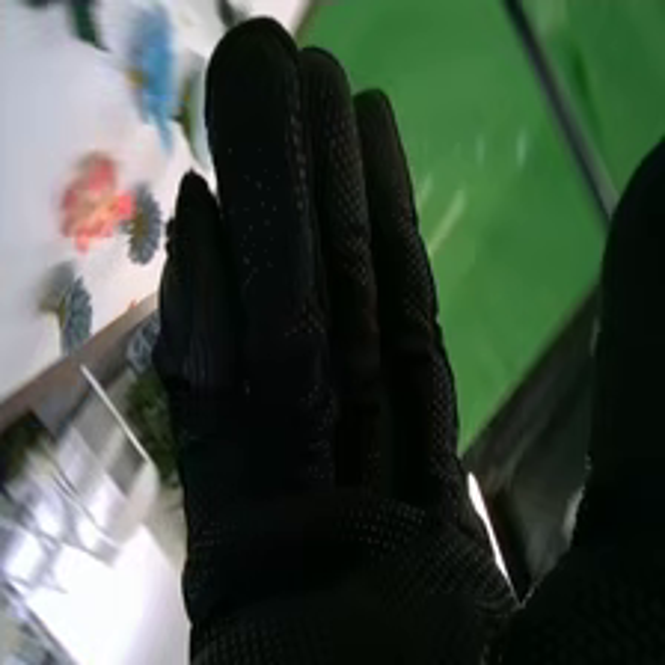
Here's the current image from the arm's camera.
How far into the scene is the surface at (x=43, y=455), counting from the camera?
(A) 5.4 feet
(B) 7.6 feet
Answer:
(A)
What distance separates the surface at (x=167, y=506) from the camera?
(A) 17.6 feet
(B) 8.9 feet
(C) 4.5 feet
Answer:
(B)
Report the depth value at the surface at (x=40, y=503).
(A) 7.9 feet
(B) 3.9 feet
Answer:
(A)
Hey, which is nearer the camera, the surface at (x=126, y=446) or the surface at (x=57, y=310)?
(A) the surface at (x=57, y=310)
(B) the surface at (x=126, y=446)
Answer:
(A)
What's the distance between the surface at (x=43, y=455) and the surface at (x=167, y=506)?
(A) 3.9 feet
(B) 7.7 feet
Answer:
(A)
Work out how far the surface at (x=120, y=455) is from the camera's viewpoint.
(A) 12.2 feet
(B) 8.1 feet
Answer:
(B)
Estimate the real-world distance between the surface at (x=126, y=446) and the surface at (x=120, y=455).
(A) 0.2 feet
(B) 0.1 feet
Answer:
(A)
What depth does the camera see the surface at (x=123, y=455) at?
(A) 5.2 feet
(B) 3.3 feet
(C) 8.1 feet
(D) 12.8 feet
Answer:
(C)
